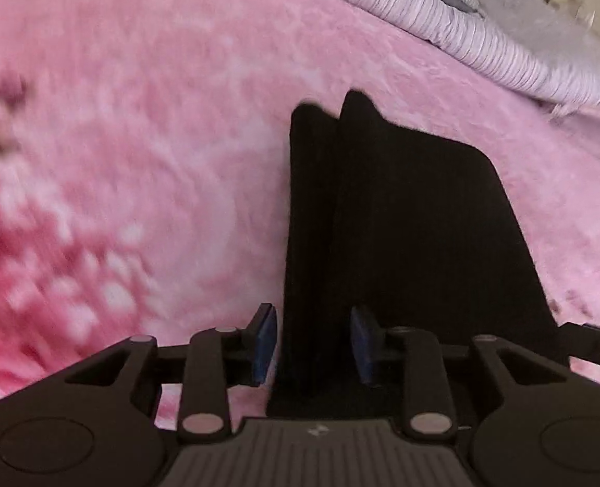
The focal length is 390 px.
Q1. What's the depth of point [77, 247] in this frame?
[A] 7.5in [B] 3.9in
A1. A

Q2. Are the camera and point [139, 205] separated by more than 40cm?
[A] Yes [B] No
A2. B

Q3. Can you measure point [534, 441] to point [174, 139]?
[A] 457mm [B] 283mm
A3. B

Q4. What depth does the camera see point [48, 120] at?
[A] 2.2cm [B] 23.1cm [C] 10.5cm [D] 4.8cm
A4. B

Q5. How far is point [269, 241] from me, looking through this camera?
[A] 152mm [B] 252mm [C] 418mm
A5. B

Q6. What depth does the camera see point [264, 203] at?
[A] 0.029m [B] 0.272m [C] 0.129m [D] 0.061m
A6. B

